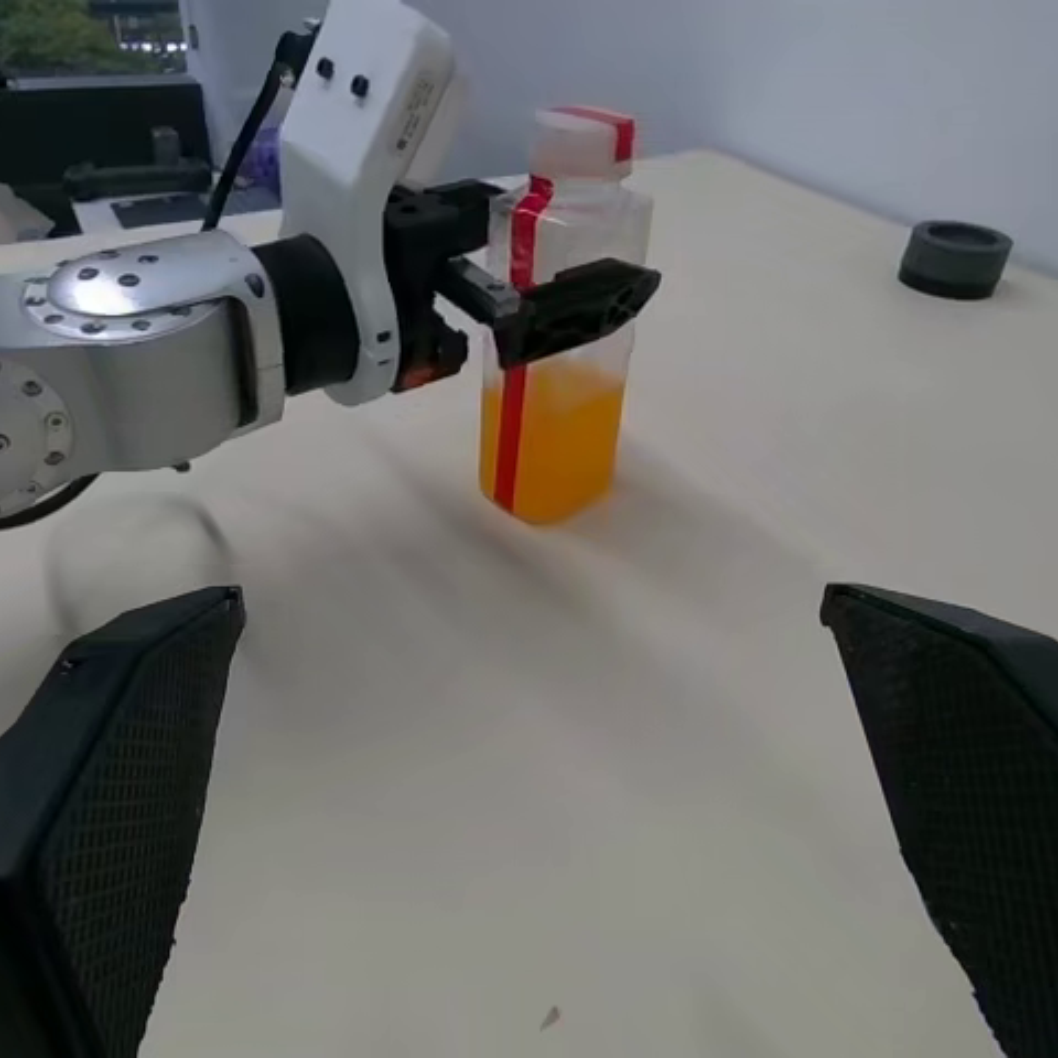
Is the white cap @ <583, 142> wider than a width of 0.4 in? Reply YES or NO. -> YES
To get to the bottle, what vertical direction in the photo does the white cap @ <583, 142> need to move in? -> down
